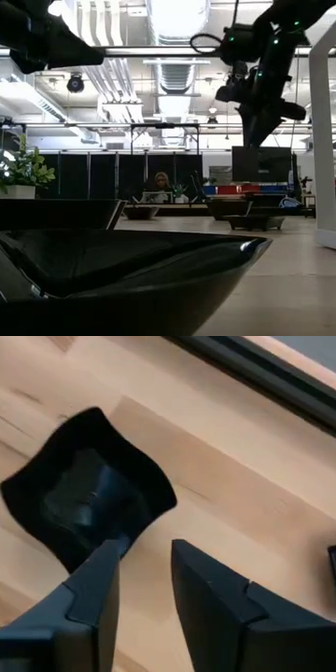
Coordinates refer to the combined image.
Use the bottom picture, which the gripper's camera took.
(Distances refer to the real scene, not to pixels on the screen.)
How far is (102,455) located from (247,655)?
19.5 centimetres

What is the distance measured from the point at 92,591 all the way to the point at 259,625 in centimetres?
3.3

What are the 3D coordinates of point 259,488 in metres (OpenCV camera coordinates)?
(0.065, -0.011, 0.255)

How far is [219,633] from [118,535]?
17.0 centimetres

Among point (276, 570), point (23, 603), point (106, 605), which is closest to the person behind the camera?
point (106, 605)

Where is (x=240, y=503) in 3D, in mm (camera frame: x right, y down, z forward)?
(51, -1, 253)

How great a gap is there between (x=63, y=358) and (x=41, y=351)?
0.058 feet

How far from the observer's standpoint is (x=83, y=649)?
4.6 cm

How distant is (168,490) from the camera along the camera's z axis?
0.763ft

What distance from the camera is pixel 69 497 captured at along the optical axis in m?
0.237

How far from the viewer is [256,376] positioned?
0.249m

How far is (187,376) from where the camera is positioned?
0.826 ft

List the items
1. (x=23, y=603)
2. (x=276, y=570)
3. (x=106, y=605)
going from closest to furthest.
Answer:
1. (x=106, y=605)
2. (x=23, y=603)
3. (x=276, y=570)

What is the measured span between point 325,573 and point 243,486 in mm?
85

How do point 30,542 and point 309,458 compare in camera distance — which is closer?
point 30,542

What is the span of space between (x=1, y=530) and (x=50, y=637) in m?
0.228

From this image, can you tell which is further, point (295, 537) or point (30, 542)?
point (295, 537)

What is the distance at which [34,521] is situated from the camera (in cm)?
22.4

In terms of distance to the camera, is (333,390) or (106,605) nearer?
(106,605)

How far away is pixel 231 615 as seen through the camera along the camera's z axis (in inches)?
2.68

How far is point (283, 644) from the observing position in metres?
0.053

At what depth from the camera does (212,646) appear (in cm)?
7.8

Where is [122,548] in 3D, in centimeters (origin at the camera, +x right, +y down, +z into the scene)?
(-3.2, 3.1, 23.3)
